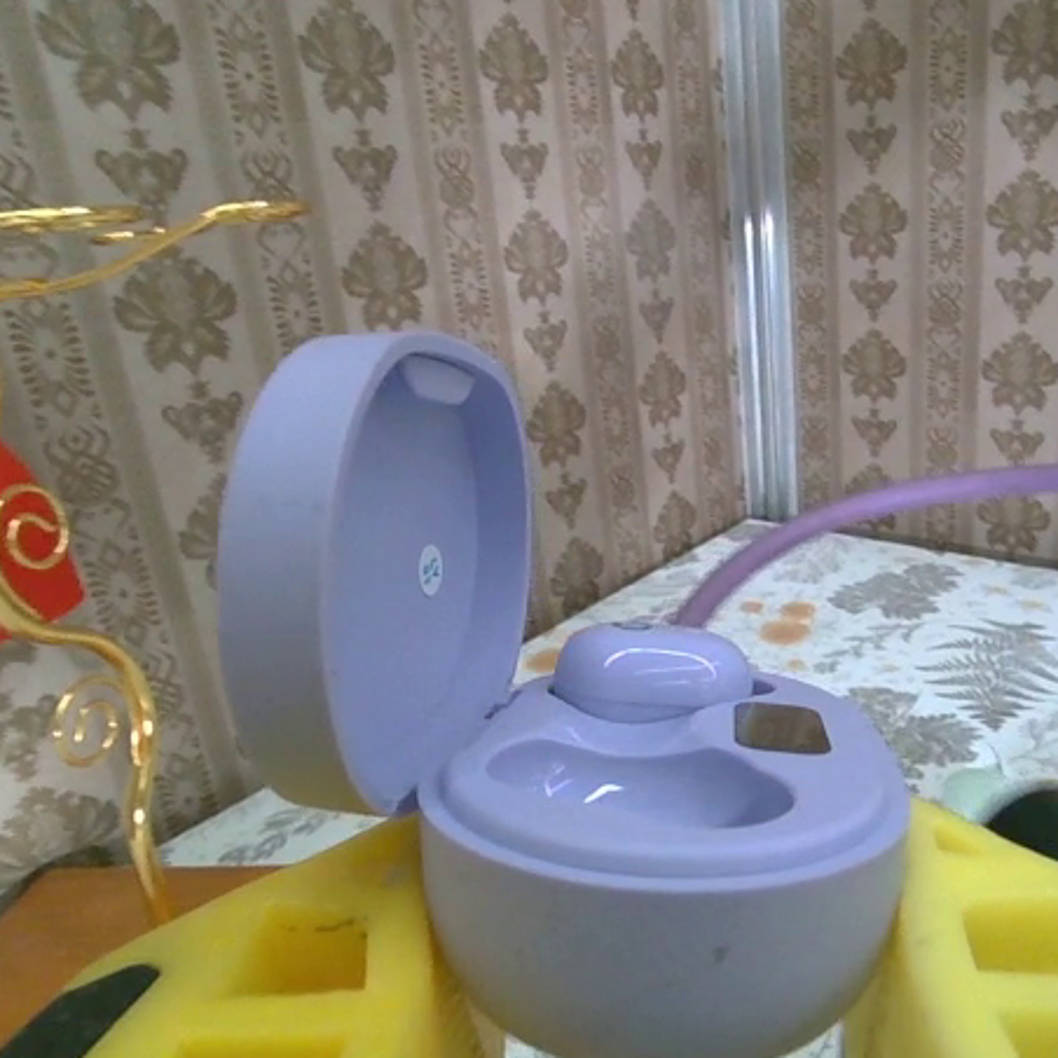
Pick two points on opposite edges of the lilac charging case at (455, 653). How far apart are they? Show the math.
Actual size ≈ 5.7 cm
Opposite edges: (237, 444), (836, 1020)
Size in the image = √((836 - 237)² + (1020 - 444)²) = 831 px
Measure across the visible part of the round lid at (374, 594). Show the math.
Actual size ≈ 3.5 cm
Opposite edges: (374, 335), (374, 811)
Size in the image = 811 - 335 = 476 px
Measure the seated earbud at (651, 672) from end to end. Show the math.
Actual size ≈ 2.0 cm
Opposite edges: (555, 672), (750, 672)
Size in the image = 750 - 555 = 195 px
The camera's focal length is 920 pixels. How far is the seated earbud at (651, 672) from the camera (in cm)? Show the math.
Distance = focal length · actual size / size in the image = 920 · 2.0 / 195 = 9.4 cm
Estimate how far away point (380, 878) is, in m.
0.072
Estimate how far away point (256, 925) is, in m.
0.066
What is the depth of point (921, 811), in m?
0.082
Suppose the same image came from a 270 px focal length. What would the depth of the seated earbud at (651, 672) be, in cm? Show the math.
Distance = focal length · actual size / size in the image = 270 · 2.0 / 195 = 2.8 cm
